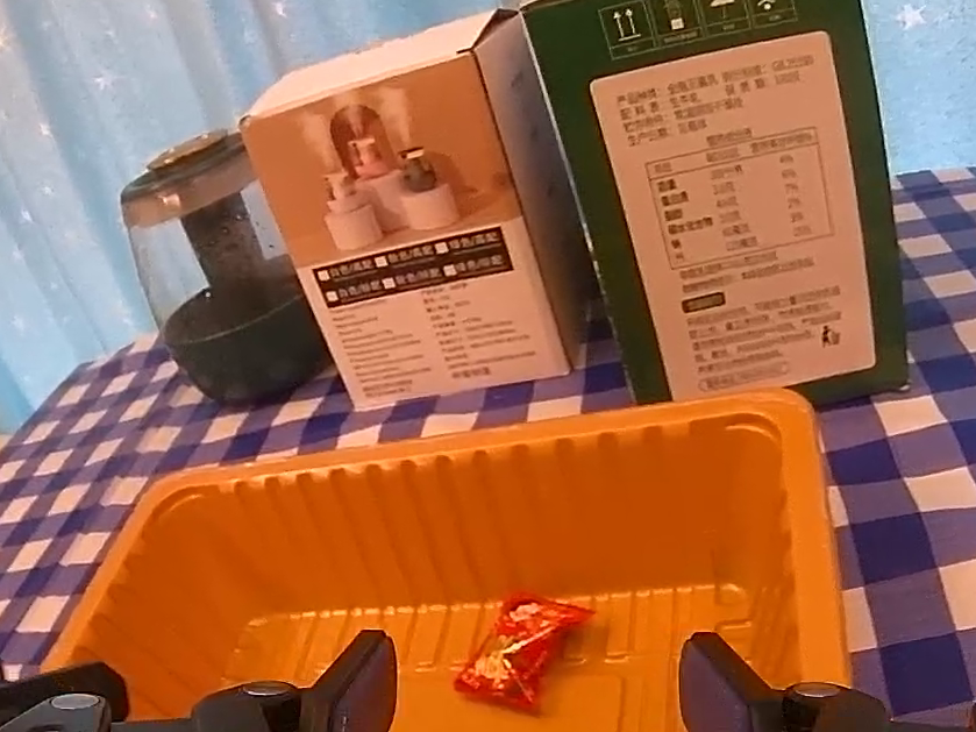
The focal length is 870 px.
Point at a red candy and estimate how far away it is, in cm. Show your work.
Position in the image: (504, 674)
Edges: (491, 701), (550, 599)
Size in the image = √((550 - 491)² + (701 - 599)²) = 118 px
True size ≈ 4.3 cm
Distance from the camera = focal length × true size / size in the image = 870 × 4.3 / 118 = 31.7 cm
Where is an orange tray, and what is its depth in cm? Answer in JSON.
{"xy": [665, 517], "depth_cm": 30.9}
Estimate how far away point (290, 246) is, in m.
0.459
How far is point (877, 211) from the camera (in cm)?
33.2
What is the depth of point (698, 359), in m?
0.376
